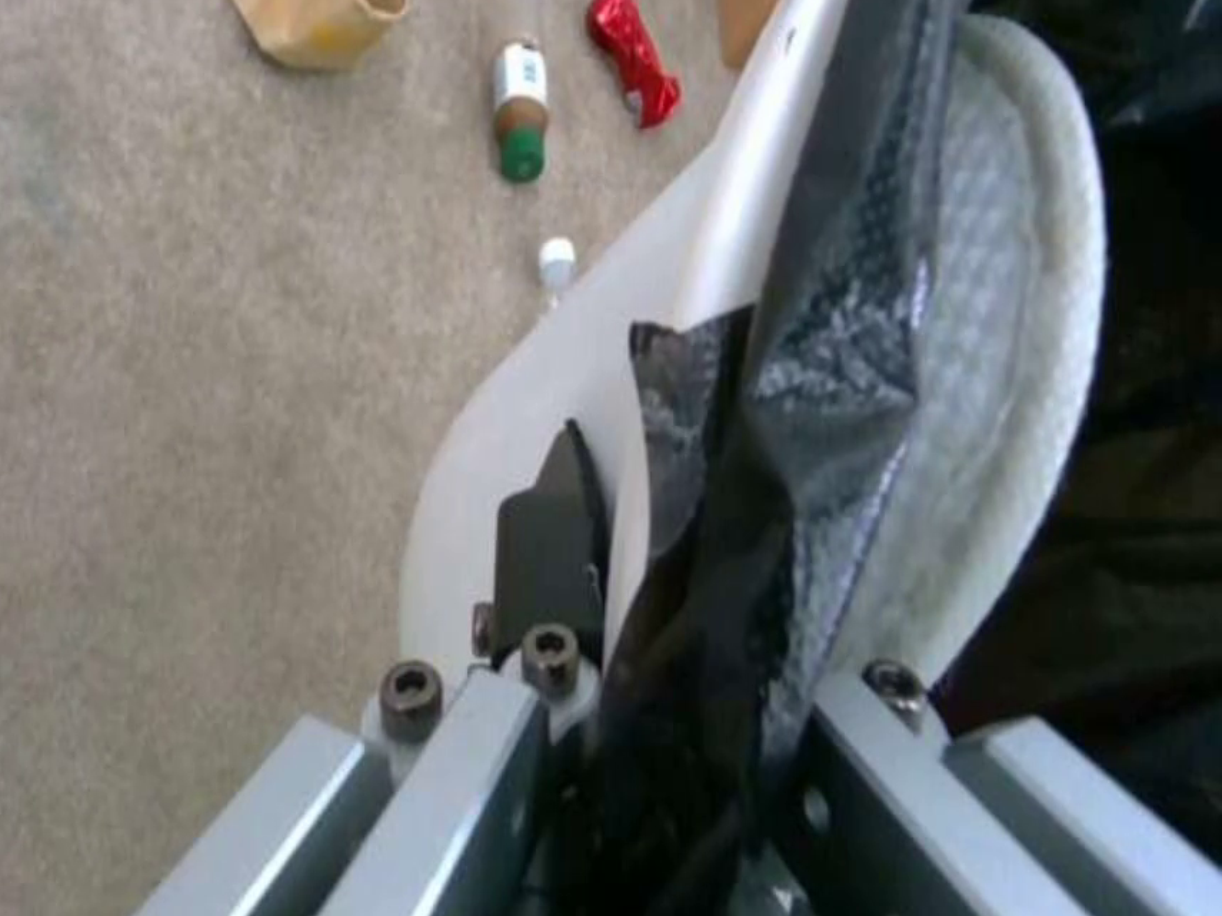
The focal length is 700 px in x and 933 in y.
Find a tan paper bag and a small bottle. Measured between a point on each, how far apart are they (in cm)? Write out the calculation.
Tan paper bag: pixel (309, 16), depth ≈ 50.8 cm
Small bottle: pixel (519, 66), depth ≈ 64.7 cm
Difference in the image plane ≈ 15.4 cm
Depth difference = 64.7 - 50.8 = 13.9 cm
Distance = √(difference in the image plane² + depth difference²) = √(15.4² + 13.9²) = 20.7 cm
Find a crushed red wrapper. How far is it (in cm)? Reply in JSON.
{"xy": [615, 16], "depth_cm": 79.5}
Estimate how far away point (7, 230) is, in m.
0.394
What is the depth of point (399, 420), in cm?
53.2
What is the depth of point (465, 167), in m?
0.640
